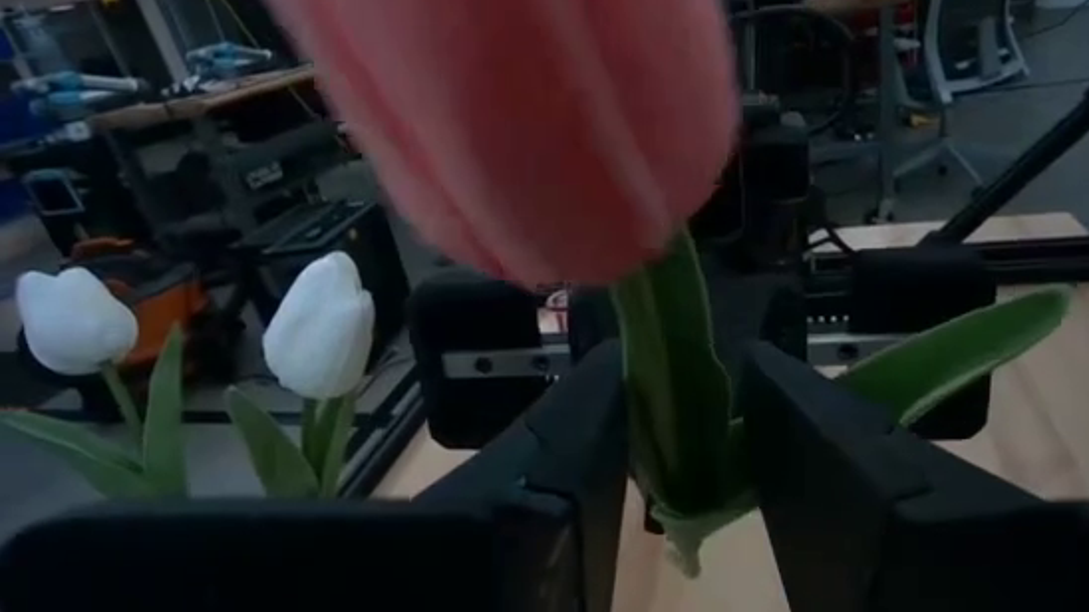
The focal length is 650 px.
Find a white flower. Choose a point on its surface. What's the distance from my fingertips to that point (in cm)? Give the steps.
Where the fingertips would meet: pixel (695, 374), depth ≈ 11.0 cm
White flower: pixel (78, 322), depth ≈ 26.5 cm
Forward = object depth - fingertip depth = 26.5 - 11.0 = 15.5 cm
Right of the fingertips ≈ -24.2 cm
Down from the fingertips ≈ 0.6 cm
Distance = √(forward² + right² + down²) = √(15.5² + (-24.2)² + 0.6²) = 28.7 cm
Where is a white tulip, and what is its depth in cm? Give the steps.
Location: (316, 344)
Opposite edges: (294, 389), (357, 274)
Size in pixels = √((357 - 294)² + (389 - 274)²) = 131 px
Real size ≈ 4.3 cm
Depth = focal length · real size / size in pixels = 650 · 4.3 / 131 = 21.3 cm
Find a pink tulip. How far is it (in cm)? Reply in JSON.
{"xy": [505, 24], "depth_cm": 6.2}
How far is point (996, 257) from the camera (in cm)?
73.2
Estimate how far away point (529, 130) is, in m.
0.068
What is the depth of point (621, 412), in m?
0.085
